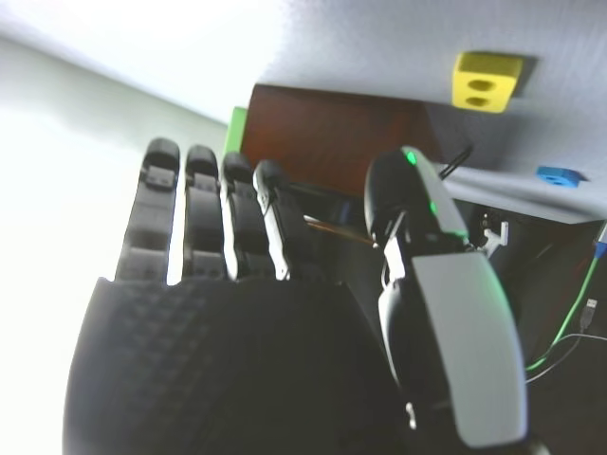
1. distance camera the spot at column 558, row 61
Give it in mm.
105mm
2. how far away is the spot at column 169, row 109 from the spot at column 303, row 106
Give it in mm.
262mm
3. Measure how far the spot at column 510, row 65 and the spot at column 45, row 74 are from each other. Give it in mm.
399mm
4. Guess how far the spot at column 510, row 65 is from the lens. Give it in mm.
111mm
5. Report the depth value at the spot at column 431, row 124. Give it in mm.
218mm
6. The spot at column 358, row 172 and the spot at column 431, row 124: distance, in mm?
72mm
